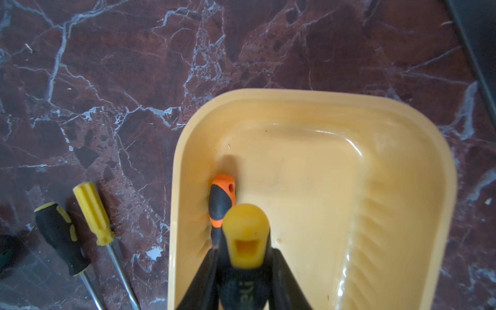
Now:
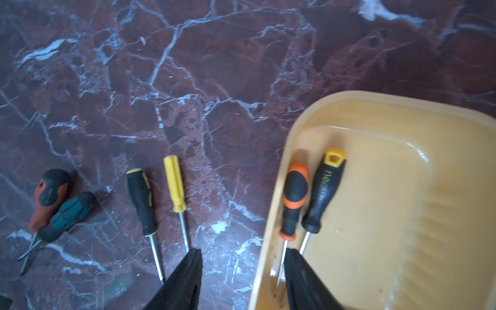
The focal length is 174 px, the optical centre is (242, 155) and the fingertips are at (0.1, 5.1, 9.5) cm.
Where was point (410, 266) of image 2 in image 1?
[354, 270]
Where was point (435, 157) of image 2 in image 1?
[367, 148]
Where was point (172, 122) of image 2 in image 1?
[82, 143]
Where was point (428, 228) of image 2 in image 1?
[366, 227]
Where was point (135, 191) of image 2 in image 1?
[47, 230]
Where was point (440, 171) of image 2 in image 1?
[374, 163]
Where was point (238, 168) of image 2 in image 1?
[163, 186]
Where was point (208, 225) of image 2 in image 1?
[143, 253]
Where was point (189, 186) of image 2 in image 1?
[115, 213]
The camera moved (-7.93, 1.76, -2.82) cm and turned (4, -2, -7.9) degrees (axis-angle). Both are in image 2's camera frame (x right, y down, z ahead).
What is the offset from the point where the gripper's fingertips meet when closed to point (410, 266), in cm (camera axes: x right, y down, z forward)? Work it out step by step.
Same point in image 1: (354, 270)
Lens distortion: small
With the camera's turn undone = (354, 270) rotated by (-4, 2, 7.9) degrees = (350, 307)
Shift in x = 350 − 410 = -60 px
Pixels from centre = 350 − 242 = 108 px
Depth = (focal length × move right − pixels from centre × move ahead) ÷ shift = (174 × (-7.93) − 108 × (-2.82)) ÷ (-60) = (-1379.82 − (-304.56)) ÷ (-60) = -1075.26 ÷ (-60) = 17.9 cm
Right of the camera ≈ 17.3 cm
Down from the camera ≈ 10.7 cm
Offset = (right, down, depth) − fingertips = (17.3, 10.7, 17.9) − (0.1, 5.1, 9.5) = (17.2, 5.6, 8.4) cm
Would closing now pinch that exact spot? no
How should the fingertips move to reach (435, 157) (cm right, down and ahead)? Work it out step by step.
Same point in image 1: (367, 148)
Lens distortion: small
With the camera's turn undone = (367, 148) rotated by (-4, 2, 7.9) degrees = (376, 178)
Shift in x = 376 − 435 = -59 px
Pixels from centre = 376 − 242 = 134 px
Depth = (focal length × move right − pixels from centre × move ahead) ÷ shift = (174 × (-7.93) − 134 × (-2.82)) ÷ (-59) = (-1379.82 − (-377.88)) ÷ (-59) = -1001.94 ÷ (-59) = 17.0 cm
Right of the camera = (x − centre x) × depth ÷ focal length = (435 − 242) × 17.0 ÷ 174 = 18.9 cm
Down from the camera = (y − centre y) × depth ÷ focal length = (157 − 155) × 17.0 ÷ 174 = 0.2 cm
Offset = (right, down, depth) − fingertips = (18.9, 0.2, 17.0) − (0.1, 5.1, 9.5) = (18.8, -4.9, 7.5) cm
Would closing now pinch that exact spot? no
